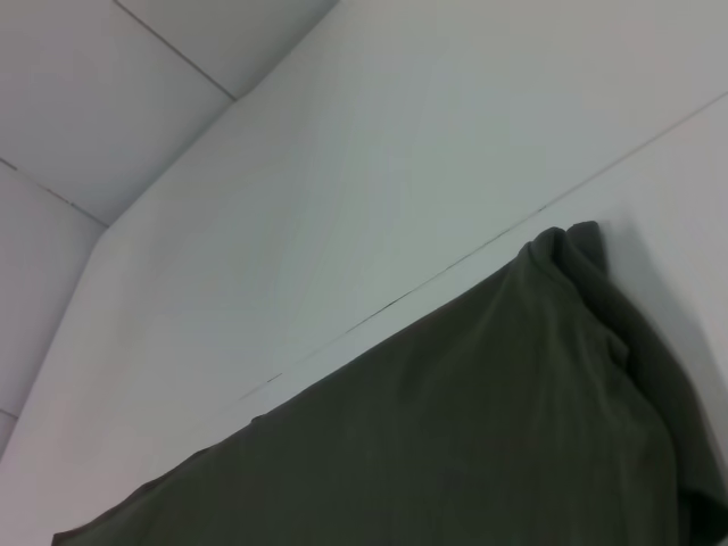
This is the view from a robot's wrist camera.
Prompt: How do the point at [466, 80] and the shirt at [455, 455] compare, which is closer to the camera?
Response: Closer: the shirt at [455, 455]

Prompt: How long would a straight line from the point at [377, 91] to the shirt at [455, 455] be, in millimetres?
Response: Around 400 mm, point to point.

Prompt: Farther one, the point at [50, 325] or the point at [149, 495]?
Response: The point at [50, 325] sits farther back.

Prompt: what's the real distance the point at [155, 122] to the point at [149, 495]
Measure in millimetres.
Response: It comes to 684 mm.

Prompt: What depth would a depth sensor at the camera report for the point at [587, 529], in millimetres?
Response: 241 mm from the camera.

